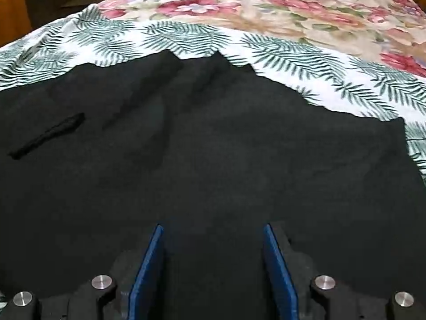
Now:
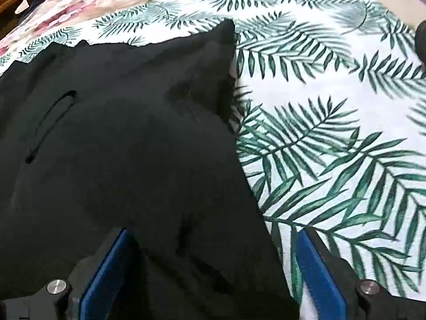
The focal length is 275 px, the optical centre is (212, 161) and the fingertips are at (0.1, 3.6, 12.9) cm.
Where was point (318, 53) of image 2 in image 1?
out of view
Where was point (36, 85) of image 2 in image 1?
[201, 100]
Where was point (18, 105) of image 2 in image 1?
[177, 114]
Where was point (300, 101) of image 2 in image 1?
out of view
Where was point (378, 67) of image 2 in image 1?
out of view
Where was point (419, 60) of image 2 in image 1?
out of view
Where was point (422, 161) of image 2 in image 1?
out of view
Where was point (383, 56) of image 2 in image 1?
out of view
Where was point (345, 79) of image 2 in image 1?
out of view
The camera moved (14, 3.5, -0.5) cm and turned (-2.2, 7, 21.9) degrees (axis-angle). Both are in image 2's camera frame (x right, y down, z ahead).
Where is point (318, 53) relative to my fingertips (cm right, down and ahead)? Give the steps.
Same point in image 1: out of view, so can't triangulate
Depth ≈ 24.5 cm
Right of the camera ≈ 10.6 cm
Down from the camera ≈ -10.8 cm
From the fingertips = (right, down, depth) − fingertips = (10.6, -10.8, 24.5) − (0.1, 3.6, 12.9) = (10.5, -14.4, 11.6) cm
Would closing now pinch that exact spot? no
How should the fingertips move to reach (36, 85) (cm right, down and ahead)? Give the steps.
Same point in image 1: (201, 100)
Lens distortion: too large to triangulate
Depth ≈ 25.3 cm
Right of the camera ≈ -19.7 cm
Down from the camera ≈ -8.6 cm
From the fingertips = (right, down, depth) − fingertips = (-19.7, -8.6, 25.3) − (0.1, 3.6, 12.9) = (-19.8, -12.2, 12.4) cm
Would closing now pinch that exact spot? no
